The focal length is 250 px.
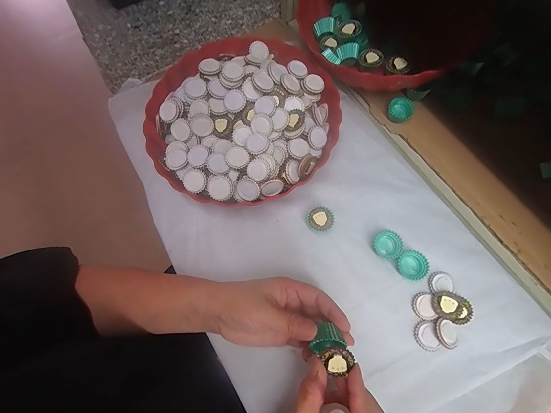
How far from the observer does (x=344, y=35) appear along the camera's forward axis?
13.41 inches

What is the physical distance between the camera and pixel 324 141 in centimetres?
32.1

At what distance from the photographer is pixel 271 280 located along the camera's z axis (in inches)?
10.32

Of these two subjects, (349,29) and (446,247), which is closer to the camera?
(446,247)

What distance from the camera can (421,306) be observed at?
0.28 m

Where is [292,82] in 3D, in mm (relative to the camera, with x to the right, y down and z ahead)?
(22, -157, 320)

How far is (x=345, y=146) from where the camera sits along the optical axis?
347 millimetres

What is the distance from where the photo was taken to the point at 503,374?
9.96 inches

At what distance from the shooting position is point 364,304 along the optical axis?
0.28 metres

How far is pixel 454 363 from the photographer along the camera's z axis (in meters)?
0.26

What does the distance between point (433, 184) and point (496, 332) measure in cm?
17.3

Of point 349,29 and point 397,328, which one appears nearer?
point 397,328

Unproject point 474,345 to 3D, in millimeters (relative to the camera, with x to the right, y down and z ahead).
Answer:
(209, 146, 264)

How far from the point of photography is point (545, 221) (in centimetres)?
30.5

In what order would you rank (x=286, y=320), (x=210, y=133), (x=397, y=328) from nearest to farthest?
(x=286, y=320) → (x=397, y=328) → (x=210, y=133)

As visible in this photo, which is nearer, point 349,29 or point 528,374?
point 528,374

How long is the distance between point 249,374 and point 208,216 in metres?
0.19

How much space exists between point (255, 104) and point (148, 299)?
255 millimetres

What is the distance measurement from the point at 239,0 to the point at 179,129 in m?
0.30

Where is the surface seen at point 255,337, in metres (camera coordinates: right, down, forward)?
(-0.020, 0.134, 0.256)

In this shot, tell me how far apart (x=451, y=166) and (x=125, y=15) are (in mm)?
583

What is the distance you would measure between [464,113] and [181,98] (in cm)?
37.8

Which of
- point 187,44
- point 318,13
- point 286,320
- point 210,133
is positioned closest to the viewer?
point 286,320
